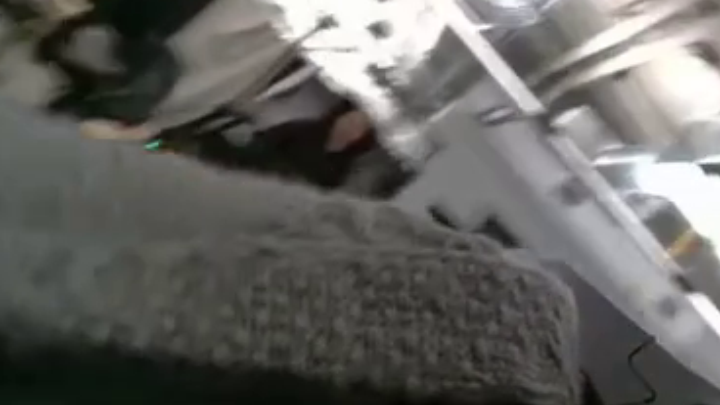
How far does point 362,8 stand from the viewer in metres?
3.838

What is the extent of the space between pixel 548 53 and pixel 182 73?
2.252m

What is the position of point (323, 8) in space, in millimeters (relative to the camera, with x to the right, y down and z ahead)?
(-205, -1162, 3835)

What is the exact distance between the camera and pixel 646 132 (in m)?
3.741

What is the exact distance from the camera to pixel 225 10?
9.304 feet

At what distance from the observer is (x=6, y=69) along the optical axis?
253.4cm

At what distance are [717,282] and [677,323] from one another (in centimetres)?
35.6

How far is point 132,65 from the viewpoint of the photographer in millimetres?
2626

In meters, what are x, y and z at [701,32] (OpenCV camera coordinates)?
(1.728, -0.864, 2.958)

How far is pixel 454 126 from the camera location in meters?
4.058

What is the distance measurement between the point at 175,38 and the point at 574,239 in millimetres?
2585

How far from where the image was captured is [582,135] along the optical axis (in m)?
3.875

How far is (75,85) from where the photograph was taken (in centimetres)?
250.7

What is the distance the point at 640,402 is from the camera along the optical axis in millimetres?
58

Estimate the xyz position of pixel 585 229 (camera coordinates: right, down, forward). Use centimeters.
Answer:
(144.5, 17.8, 389.0)

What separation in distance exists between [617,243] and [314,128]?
2.108m
